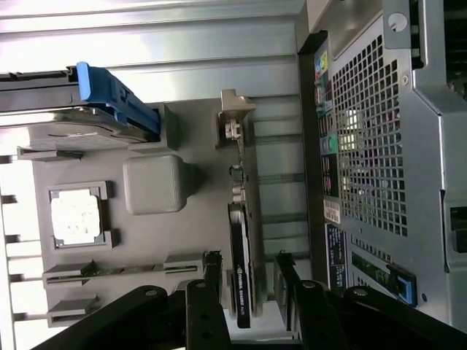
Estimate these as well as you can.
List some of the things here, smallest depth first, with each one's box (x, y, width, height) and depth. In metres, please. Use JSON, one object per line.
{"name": "gray square block", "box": [123, 155, 69, 60], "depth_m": 0.140}
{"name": "metal computer chassis", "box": [297, 0, 170, 331], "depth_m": 0.160}
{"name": "silver CPU chip", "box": [51, 190, 50, 55], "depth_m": 0.262}

